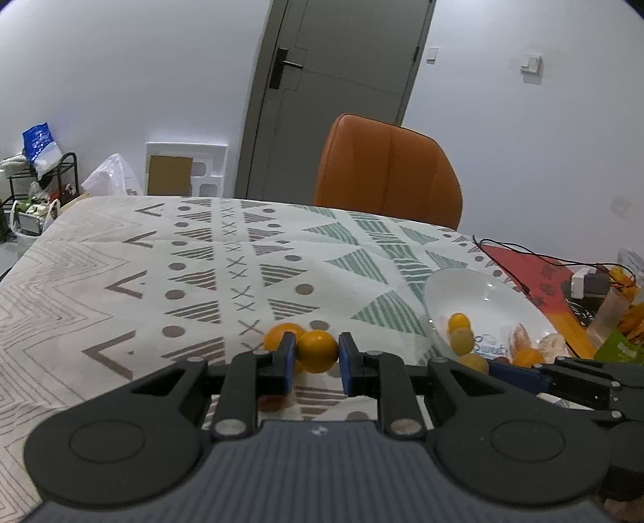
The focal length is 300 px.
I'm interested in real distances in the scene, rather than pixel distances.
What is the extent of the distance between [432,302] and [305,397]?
163 mm

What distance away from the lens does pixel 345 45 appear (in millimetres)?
1282

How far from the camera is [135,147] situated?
4.317ft

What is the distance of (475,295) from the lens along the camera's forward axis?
34.0cm

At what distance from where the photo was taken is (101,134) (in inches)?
47.22

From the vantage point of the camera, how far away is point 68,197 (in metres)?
1.205

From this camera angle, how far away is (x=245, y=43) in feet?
3.836

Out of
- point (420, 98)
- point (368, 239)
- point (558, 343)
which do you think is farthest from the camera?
point (420, 98)

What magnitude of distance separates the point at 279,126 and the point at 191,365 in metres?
1.617

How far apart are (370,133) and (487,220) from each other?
655mm

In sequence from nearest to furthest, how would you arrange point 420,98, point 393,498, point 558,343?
point 393,498, point 558,343, point 420,98

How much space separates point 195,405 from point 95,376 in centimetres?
15.2

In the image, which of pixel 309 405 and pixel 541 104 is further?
pixel 541 104

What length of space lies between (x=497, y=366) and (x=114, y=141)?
1817 mm

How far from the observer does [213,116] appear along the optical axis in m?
1.360

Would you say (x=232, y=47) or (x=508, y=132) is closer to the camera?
(x=508, y=132)

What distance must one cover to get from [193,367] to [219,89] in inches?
63.18

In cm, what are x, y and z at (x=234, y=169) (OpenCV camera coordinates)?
(-47.1, -54.7, 155.5)

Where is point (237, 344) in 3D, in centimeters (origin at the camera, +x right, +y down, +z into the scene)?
(-6.3, 5.8, 22.1)

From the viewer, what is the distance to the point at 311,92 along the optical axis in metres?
1.409

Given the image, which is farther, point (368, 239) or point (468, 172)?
point (468, 172)

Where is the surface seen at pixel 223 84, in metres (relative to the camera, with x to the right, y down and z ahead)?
(-0.494, -0.948, 1.276)

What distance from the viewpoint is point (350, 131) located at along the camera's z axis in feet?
2.209
